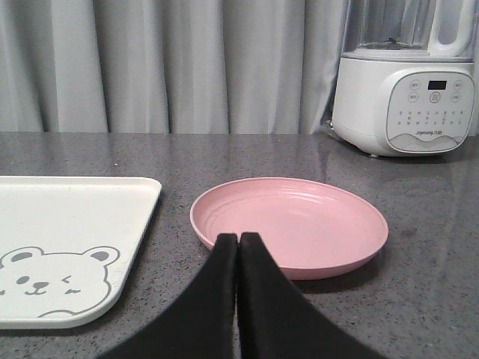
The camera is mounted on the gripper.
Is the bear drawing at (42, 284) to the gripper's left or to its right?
Left for the bear drawing at (42, 284).

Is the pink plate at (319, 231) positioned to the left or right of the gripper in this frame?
Right, that's it.

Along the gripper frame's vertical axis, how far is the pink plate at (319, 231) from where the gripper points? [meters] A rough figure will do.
Go 0.13 m down.

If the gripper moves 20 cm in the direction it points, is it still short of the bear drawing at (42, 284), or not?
Nope.

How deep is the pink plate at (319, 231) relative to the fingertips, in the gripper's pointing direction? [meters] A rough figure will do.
About 0.24 m.

